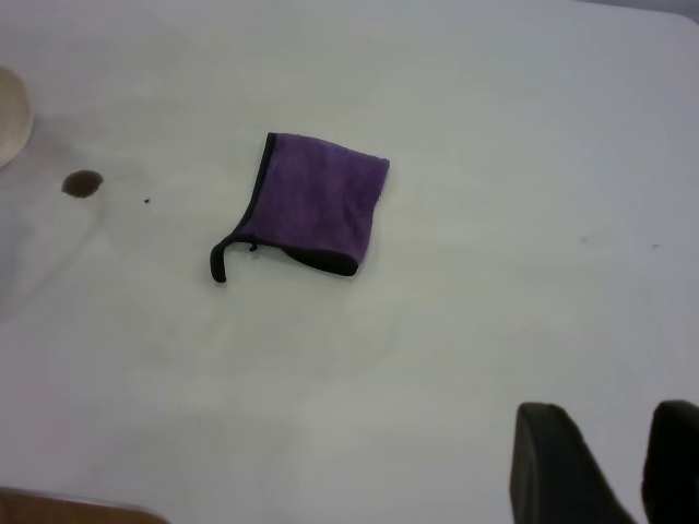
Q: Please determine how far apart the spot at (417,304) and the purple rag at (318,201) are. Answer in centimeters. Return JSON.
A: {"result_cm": 12.4}
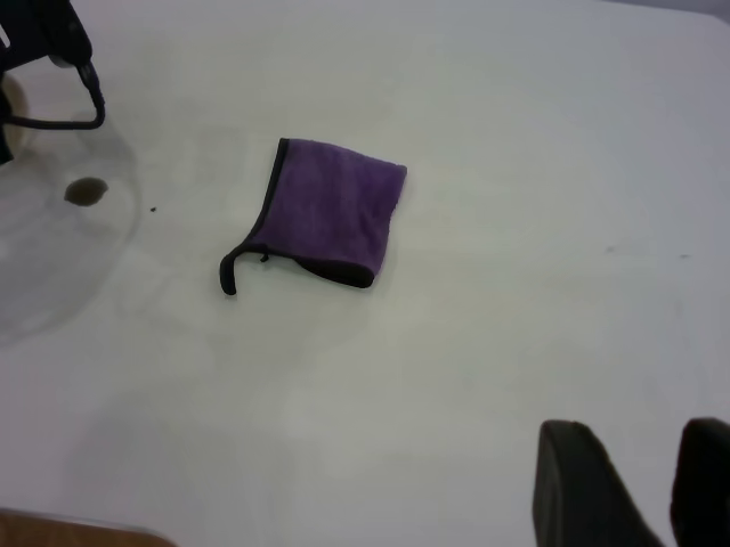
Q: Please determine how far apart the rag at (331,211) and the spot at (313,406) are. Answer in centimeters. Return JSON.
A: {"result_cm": 16.6}
